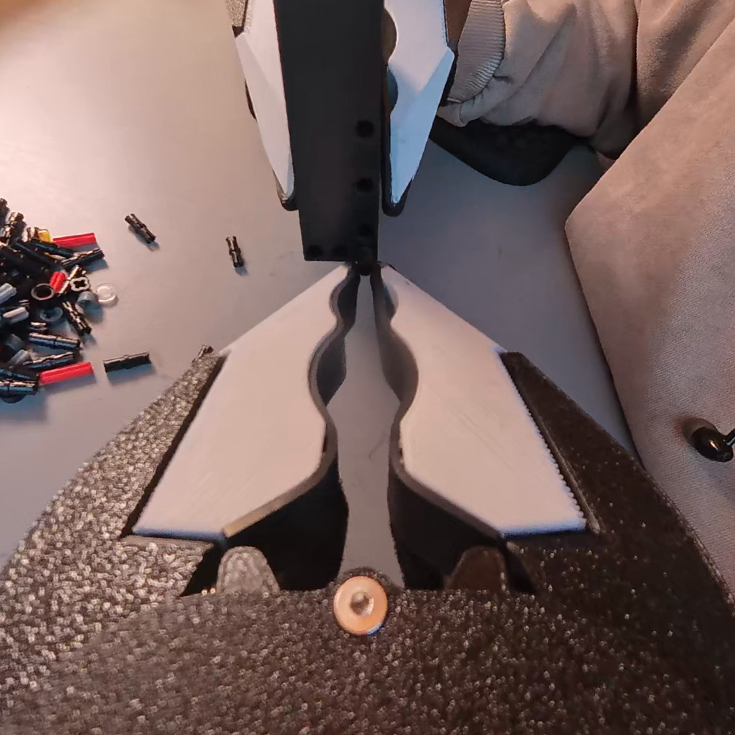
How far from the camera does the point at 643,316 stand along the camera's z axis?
0.758ft

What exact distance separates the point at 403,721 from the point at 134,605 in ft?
0.112

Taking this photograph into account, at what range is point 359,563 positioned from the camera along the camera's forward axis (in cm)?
17.6

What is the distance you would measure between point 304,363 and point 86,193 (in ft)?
0.623

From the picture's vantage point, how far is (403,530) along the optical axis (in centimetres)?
8.3

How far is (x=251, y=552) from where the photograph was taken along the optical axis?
0.210ft

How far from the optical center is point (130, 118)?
24.4 cm

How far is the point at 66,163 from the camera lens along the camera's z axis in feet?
0.715

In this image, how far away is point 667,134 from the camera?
235 mm

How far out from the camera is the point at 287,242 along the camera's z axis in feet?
0.773

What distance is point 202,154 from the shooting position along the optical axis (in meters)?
0.247

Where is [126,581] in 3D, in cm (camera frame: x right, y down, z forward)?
(-3.0, 2.6, 6.2)

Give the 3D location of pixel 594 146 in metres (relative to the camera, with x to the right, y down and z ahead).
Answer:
(0.199, -0.196, 0.377)

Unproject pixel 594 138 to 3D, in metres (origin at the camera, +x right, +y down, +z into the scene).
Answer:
(0.193, -0.198, 0.365)
